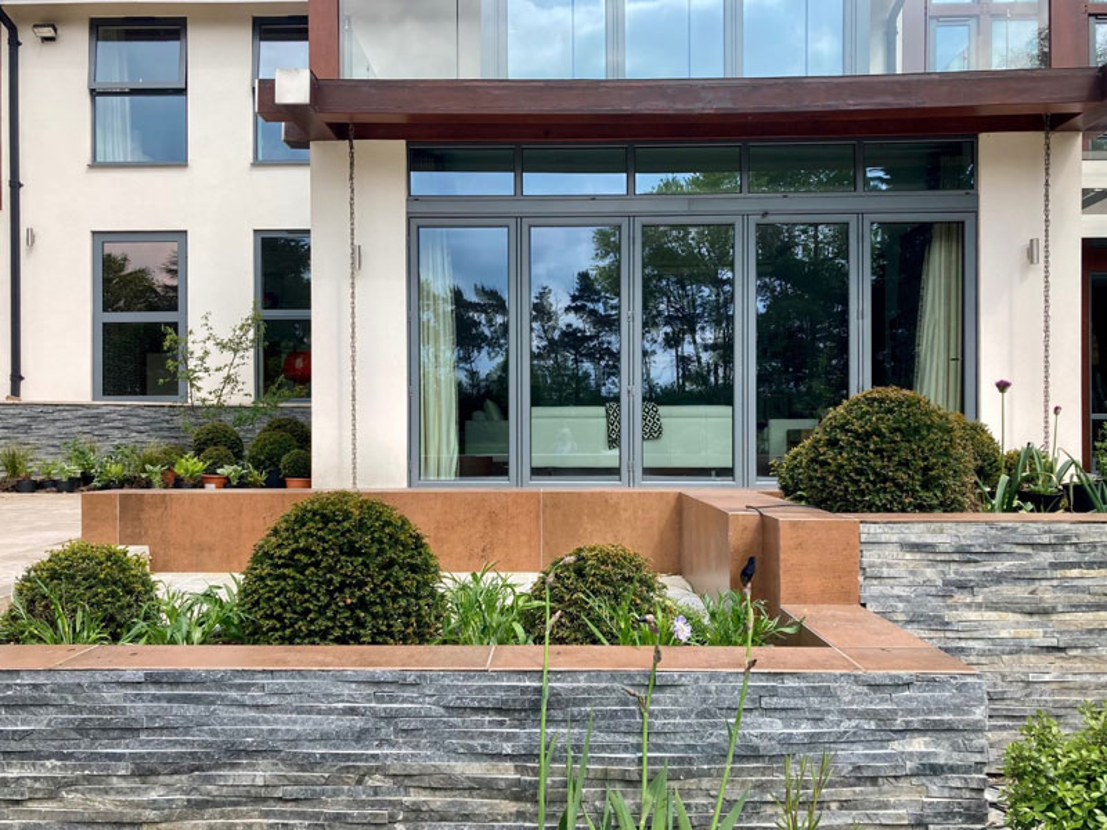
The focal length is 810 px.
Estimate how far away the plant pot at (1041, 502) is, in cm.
487.9
